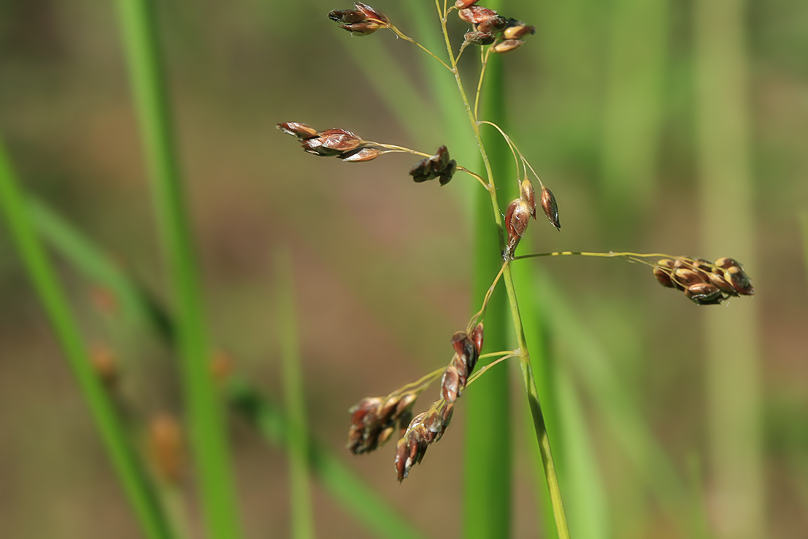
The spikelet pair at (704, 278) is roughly 6 mm across.
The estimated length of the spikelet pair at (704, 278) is 13 mm.
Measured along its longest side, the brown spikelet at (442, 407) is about 21 mm.
